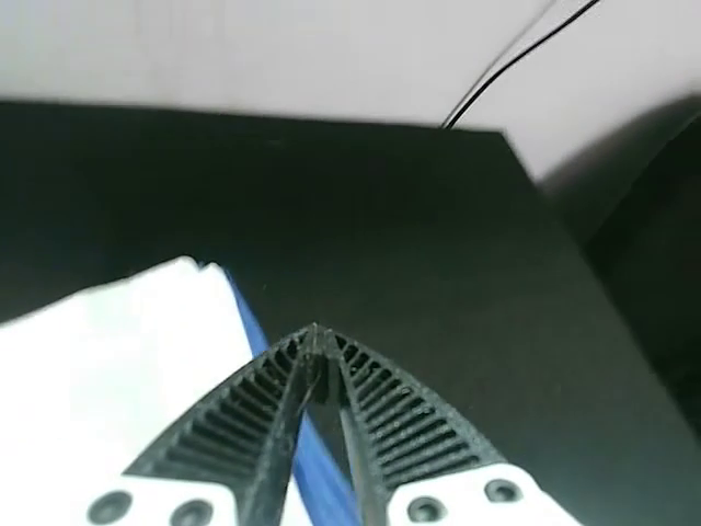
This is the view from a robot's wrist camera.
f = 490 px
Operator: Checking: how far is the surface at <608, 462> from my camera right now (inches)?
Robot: That's 11.0 in.
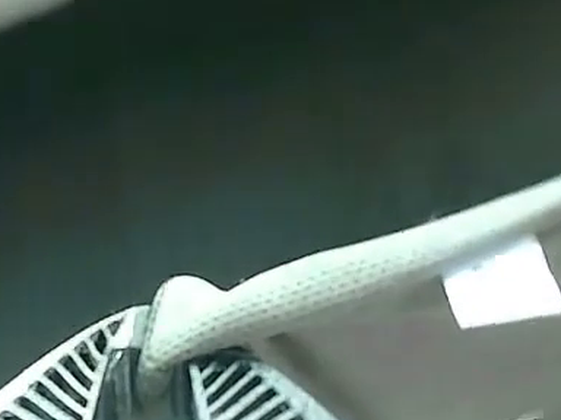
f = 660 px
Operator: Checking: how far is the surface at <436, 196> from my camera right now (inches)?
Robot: That's 17.0 in.
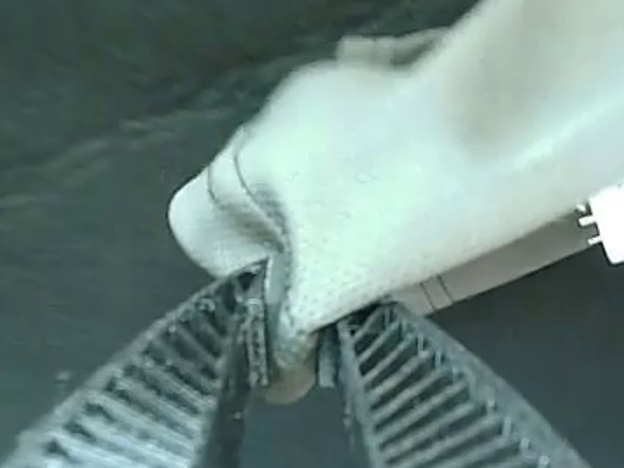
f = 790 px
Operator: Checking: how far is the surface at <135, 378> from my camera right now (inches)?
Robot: That's 4.1 in.
